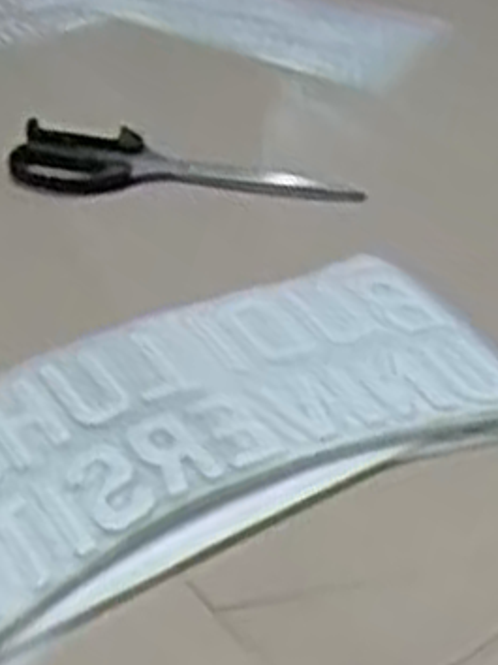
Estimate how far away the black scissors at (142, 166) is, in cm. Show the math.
Edge pixels: (7, 166), (365, 193)
Physical span parallel to the image plane ≈ 20.4 cm
Span in pixels = sqrt((365 - 7)^2 + (193 - 166)^2) = 359 px
Focal length ≈ 1460 px
Depth = focal length * physical span / span in pixels = 1460 * 20.4 / 359 = 83.0 cm
